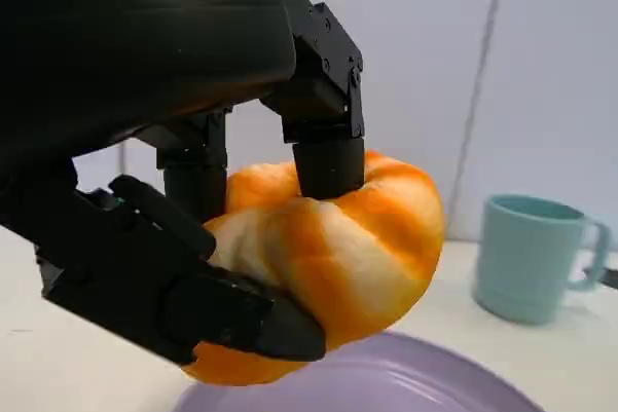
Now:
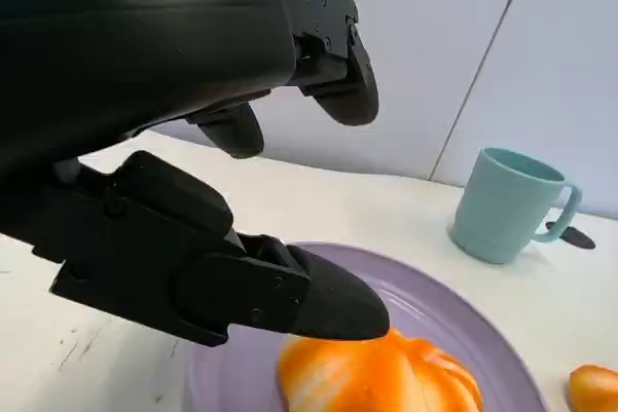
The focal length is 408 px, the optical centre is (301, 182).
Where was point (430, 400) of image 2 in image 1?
out of view
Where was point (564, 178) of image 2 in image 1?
[582, 214]
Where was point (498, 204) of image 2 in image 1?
[517, 256]
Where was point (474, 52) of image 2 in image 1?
[459, 103]
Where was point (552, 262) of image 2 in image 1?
[600, 313]
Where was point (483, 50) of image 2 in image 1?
[468, 99]
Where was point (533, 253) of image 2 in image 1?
[576, 306]
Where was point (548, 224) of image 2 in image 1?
[585, 270]
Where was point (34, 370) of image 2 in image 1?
out of view
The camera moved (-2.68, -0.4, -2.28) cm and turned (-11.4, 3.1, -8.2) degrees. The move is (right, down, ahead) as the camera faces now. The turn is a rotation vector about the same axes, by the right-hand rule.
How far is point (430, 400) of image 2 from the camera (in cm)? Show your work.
Same point in image 1: out of view, so can't triangulate
Depth ≈ 17.9 cm
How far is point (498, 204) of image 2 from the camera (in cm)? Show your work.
Same point in image 1: (517, 256)
Lens distortion: small
Corrected for the turn = (517, 256) rotated by (11.4, -3.1, 8.2) degrees = (479, 200)
Disparity in x = 479 - 498 = -19 px
Pixels from centre = 479 - 301 = 178 px
Depth = (focal length * move right - pixels from centre * move ahead) / disparity = (408 * (-2.68) - 178 * (-2.28)) / (-19) = (-1093.44 - (-405.84)) / (-19) = -687.6 / (-19) = 36.2 cm
